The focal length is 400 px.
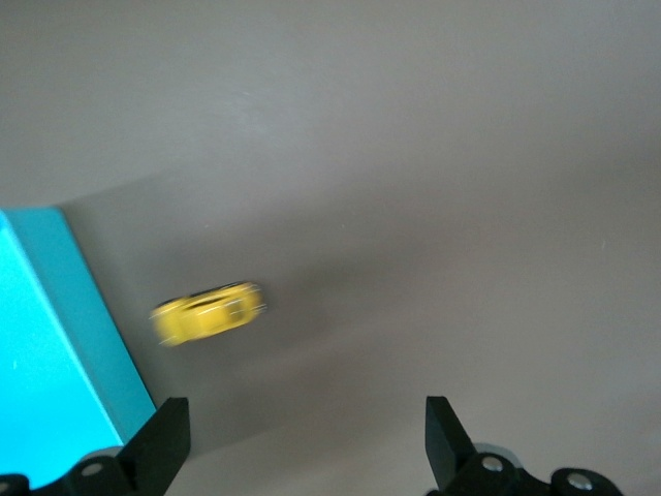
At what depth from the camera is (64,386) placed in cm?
43.6

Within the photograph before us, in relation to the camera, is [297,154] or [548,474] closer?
[297,154]

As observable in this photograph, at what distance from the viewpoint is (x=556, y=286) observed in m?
0.494

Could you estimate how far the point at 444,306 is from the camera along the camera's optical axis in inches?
18.89

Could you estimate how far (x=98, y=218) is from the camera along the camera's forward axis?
1.324 ft

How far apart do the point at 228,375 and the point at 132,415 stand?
105mm

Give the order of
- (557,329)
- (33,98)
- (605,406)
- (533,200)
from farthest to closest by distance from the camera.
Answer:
(605,406), (557,329), (533,200), (33,98)

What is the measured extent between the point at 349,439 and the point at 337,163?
0.341m

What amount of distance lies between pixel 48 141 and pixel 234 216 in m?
0.188

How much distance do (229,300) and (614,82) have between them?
48.5 cm

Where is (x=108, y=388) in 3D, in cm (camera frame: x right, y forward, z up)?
(-21.6, 38.1, -13.0)

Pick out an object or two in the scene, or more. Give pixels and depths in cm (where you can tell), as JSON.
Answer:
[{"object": "car", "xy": [207, 313], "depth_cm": 40.3}, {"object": "tray", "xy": [62, 341]}]

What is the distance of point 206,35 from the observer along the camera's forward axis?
378 mm

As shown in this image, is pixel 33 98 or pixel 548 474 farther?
pixel 548 474

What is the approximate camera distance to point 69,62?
369mm

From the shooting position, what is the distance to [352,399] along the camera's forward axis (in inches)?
19.37

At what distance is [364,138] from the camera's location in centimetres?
42.2

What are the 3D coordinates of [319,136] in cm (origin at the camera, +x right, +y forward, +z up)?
(-1.5, 41.5, 12.0)
